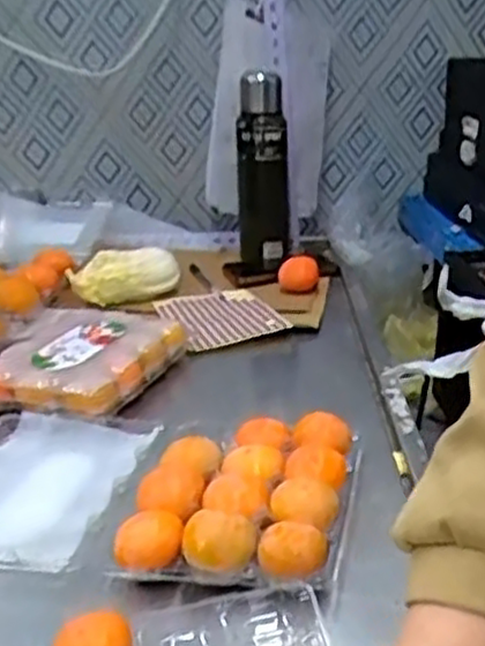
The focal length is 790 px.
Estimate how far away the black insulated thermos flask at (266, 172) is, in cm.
117.7
